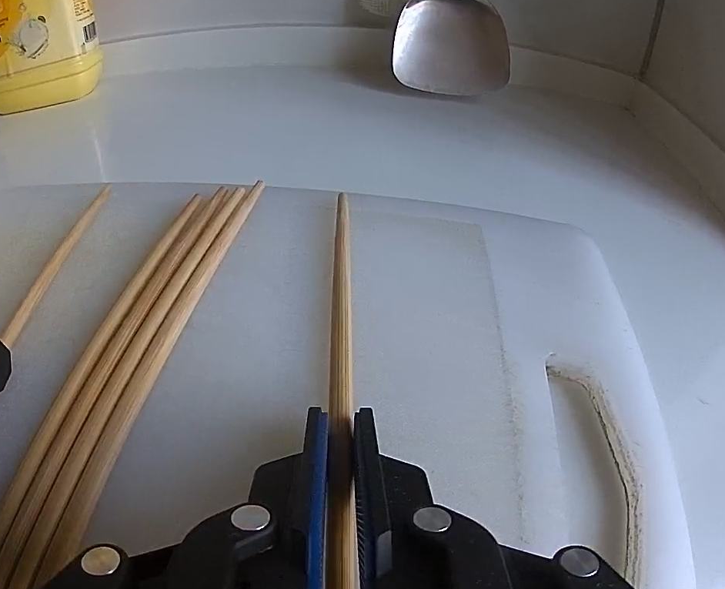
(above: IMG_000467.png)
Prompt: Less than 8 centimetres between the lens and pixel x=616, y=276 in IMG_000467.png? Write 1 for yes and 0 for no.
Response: 0

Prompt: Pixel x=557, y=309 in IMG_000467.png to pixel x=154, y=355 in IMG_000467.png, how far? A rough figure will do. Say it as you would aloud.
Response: Fifteen centimetres.

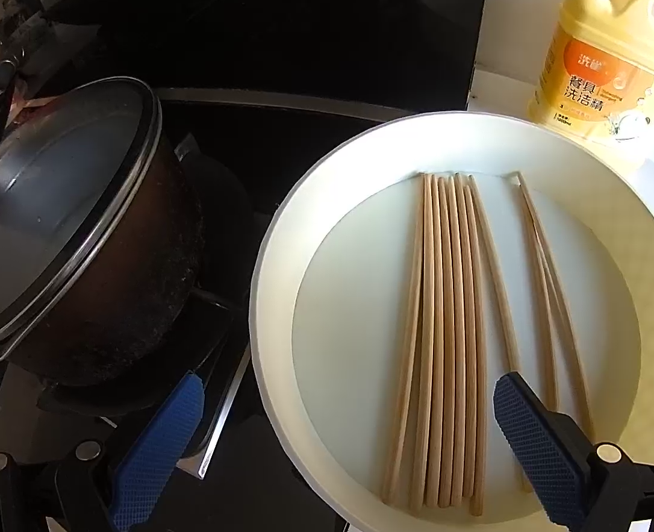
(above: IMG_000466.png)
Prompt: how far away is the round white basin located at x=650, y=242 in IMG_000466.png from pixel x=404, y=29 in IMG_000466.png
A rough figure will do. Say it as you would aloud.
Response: Twenty-six centimetres.

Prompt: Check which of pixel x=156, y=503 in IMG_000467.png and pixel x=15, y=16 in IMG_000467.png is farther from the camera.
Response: Pixel x=15, y=16 in IMG_000467.png.

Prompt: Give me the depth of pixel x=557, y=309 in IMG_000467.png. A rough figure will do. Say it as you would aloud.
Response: Seventeen centimetres.

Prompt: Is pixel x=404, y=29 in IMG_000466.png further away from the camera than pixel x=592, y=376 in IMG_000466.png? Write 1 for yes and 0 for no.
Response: 1

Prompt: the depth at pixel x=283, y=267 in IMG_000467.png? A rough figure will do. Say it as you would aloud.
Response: Eighteen centimetres.

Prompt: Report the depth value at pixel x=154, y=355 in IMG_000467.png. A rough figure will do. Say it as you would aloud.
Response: Fourteen centimetres.

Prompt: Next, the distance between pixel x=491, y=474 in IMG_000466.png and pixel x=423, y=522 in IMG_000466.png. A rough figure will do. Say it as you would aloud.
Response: Five centimetres.

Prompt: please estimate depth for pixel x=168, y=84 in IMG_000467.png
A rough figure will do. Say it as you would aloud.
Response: Thirty-seven centimetres.

